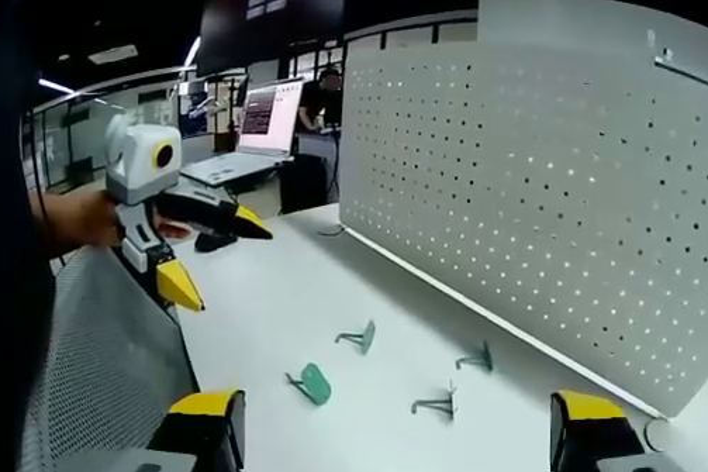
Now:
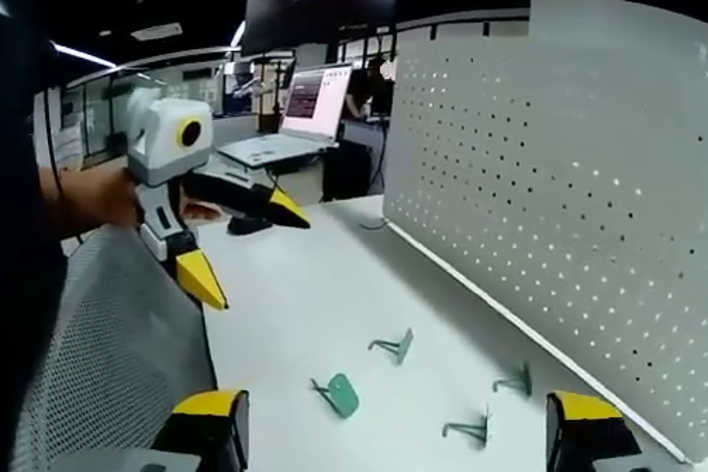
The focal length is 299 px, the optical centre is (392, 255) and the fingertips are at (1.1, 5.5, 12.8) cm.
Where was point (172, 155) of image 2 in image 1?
[148, 176]
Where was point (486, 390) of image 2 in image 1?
[449, 369]
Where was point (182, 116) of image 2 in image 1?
[156, 140]
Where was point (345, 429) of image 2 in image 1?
[320, 415]
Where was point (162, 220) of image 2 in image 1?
[141, 235]
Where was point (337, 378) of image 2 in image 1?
[308, 368]
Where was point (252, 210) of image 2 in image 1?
[219, 226]
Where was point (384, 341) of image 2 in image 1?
[349, 334]
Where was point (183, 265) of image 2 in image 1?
[163, 273]
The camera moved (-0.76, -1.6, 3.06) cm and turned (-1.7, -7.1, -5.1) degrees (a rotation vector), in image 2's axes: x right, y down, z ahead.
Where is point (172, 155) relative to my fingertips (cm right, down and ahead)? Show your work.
Same point in image 1: (148, 176)
Lens distortion: too large to triangulate
Depth ≈ 18.0 cm
Right of the camera ≈ -17.5 cm
Down from the camera ≈ -8.0 cm
From the fingertips = (right, down, depth) - fingertips = (-17.5, -8.0, 18.0) - (1.1, 5.5, 12.8) = (-18.6, -13.5, 5.2) cm
Is that point where the fingertips would close? no
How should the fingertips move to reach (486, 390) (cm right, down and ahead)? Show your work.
Same point in image 1: (449, 369)
Lens distortion: too large to triangulate
Depth ≈ 28.7 cm
Right of the camera ≈ 10.1 cm
Down from the camera ≈ 14.6 cm
From the fingertips = (right, down, depth) - fingertips = (10.1, 14.6, 28.7) - (1.1, 5.5, 12.8) = (9.0, 9.1, 15.9) cm
Is that point where the fingertips would close? no
